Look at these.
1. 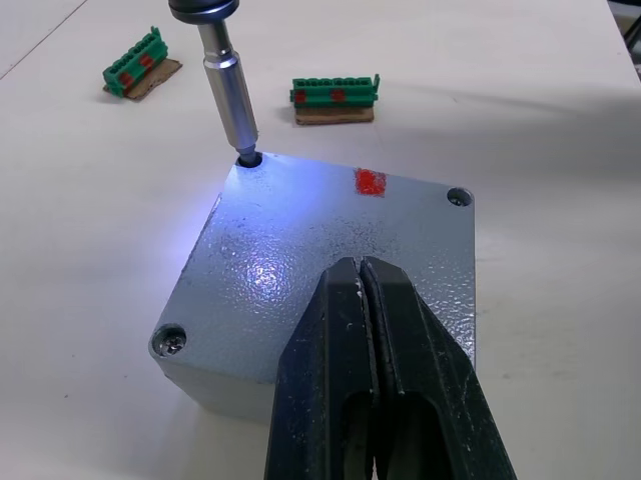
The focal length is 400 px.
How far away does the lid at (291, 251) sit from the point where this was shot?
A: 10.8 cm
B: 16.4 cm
A

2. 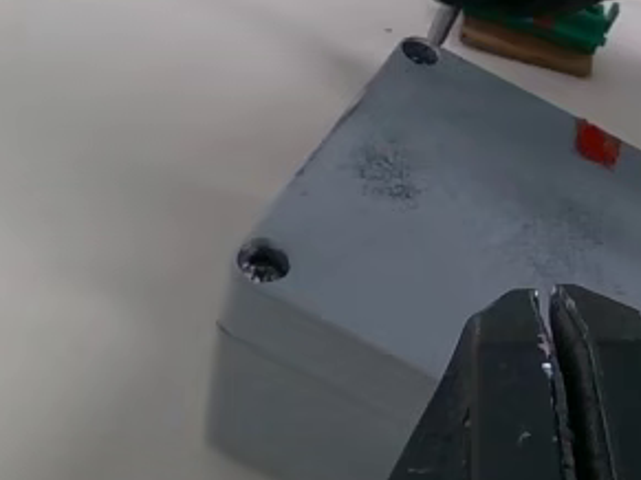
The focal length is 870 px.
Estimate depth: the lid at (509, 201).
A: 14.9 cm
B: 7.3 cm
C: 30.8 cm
A

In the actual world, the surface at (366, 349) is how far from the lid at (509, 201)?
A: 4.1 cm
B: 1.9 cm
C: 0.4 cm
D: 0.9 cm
A

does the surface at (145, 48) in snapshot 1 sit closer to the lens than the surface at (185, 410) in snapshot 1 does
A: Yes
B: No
B

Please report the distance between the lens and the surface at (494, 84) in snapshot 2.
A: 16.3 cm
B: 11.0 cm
A

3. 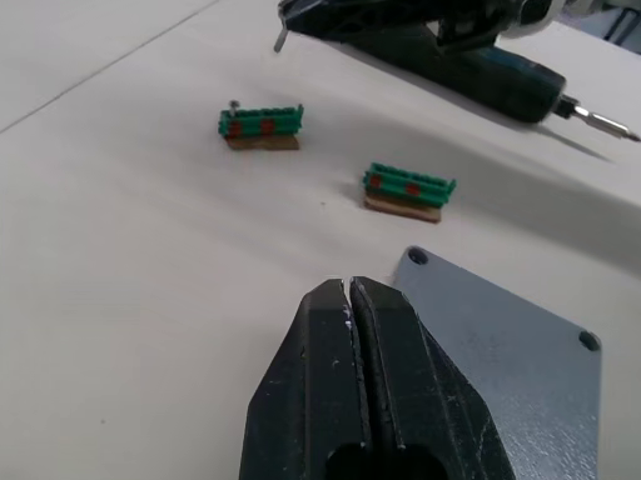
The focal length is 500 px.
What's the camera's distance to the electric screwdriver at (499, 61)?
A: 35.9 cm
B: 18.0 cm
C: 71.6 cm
A

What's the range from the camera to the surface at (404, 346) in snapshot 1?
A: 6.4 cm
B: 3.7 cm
A

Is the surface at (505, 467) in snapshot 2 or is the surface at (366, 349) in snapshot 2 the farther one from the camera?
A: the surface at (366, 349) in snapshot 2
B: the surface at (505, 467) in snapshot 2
A

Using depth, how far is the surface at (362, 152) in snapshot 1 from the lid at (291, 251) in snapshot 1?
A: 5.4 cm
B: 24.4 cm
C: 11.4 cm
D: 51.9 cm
C

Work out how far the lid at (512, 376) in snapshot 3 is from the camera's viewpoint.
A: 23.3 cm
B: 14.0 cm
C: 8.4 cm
B

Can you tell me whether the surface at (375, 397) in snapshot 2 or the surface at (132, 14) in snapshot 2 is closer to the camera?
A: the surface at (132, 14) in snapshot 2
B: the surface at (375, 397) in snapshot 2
B

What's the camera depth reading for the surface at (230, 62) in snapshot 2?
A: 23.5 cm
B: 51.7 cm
A

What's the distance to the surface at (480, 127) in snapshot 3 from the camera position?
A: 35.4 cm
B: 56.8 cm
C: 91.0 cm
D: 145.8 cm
A

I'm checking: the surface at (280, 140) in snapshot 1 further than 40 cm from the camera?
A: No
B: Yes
A

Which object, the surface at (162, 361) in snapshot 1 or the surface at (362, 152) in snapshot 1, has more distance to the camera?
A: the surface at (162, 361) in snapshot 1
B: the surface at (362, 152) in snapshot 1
B

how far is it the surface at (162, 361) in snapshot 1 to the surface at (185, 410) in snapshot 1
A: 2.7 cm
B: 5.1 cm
B

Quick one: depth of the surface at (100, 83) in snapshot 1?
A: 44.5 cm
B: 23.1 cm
B

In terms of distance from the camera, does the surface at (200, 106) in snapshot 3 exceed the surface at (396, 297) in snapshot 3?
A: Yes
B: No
A

